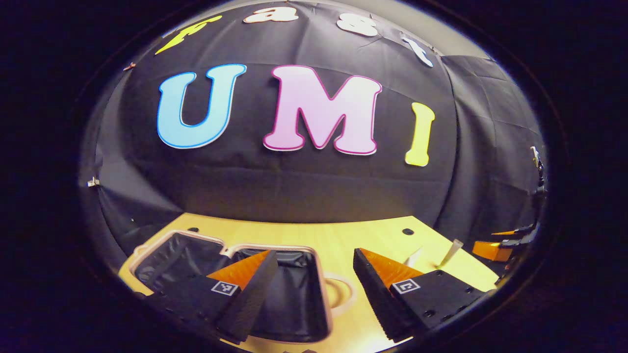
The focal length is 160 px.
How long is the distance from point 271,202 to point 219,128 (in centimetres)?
30.3

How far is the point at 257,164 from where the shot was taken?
16.92 inches

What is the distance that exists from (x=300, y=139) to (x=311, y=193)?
0.191 m

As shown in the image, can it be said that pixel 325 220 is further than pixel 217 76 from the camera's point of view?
Yes

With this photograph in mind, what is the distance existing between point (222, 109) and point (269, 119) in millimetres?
140

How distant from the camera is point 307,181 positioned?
0.472m

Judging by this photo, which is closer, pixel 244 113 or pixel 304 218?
pixel 244 113

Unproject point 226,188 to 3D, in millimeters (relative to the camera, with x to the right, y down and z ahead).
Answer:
(-275, 32, 443)

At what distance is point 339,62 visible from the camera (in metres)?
0.337

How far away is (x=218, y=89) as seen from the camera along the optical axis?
30.6cm

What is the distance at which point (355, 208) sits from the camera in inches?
20.55

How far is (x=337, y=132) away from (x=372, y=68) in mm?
286

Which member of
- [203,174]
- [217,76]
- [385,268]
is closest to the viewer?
[385,268]

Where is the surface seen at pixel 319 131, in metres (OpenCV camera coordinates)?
(0.015, -0.146, 0.404)

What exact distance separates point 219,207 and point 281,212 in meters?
0.223

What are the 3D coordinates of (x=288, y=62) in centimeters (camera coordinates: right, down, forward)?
(-7.1, -37.5, 31.9)

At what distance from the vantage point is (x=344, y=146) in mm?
427

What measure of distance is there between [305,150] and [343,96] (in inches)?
8.10

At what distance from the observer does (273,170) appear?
1.462 ft

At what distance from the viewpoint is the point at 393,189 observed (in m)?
0.521

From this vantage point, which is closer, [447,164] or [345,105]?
[345,105]

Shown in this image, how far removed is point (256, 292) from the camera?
74mm

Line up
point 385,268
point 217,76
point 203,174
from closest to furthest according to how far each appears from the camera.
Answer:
1. point 385,268
2. point 217,76
3. point 203,174
